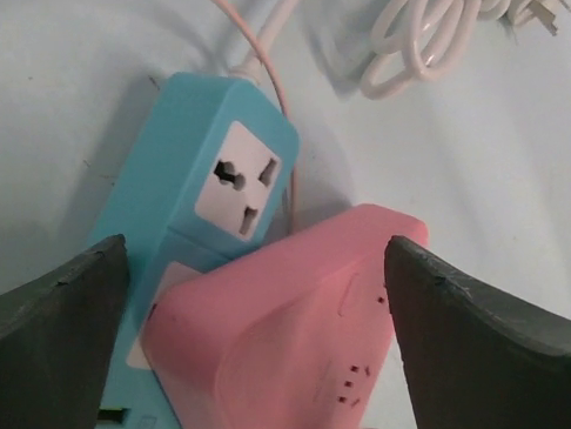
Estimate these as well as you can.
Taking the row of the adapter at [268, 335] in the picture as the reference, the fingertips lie above it.
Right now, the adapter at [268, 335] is 2.7 centimetres from the gripper tips.
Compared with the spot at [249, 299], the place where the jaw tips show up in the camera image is higher.
